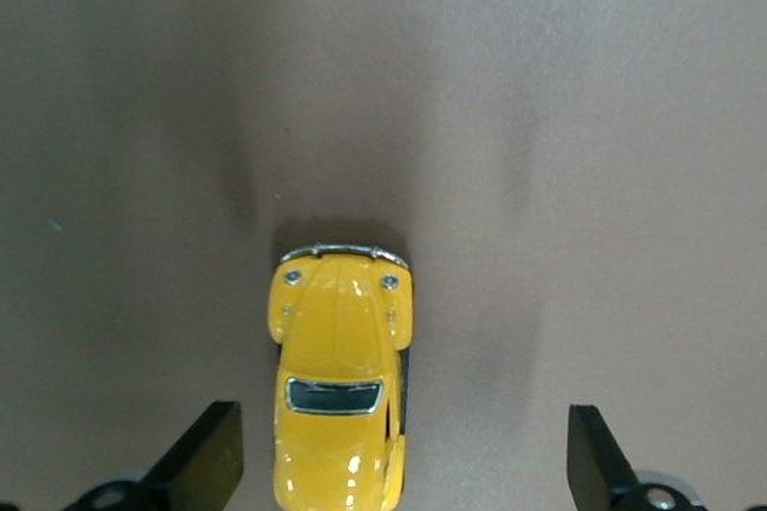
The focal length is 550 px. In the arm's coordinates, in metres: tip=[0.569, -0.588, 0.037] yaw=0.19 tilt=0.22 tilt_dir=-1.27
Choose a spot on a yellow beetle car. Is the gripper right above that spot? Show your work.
Yellow beetle car: at (341, 297)
Where the gripper would land: (409, 383)
Error right in the picture ~ -0.019 m
Error up in the picture ~ 0.033 m
Picture right, in the arm's axes = (cos(yaw), sin(yaw)) = (cos(0.19), sin(0.19)) = (0.982, 0.189)
Picture up, in the arm's axes = (-sin(yaw), cos(yaw)) = (-0.189, 0.982)
Move = error right * picture right + error up * picture up = -0.019 * (0.982, 0.189) + 0.033 * (-0.189, 0.982) = (-0.025, 0.029) m
Goal = tip + move = (0.569, -0.588) + (-0.025, 0.029) = (0.544, -0.559) m
Length of the move = sqrt((-0.025)**2 + 0.029**2) = 0.038 m
Lined up (within 0.02 m)? 0.038 >= 0.02, so no
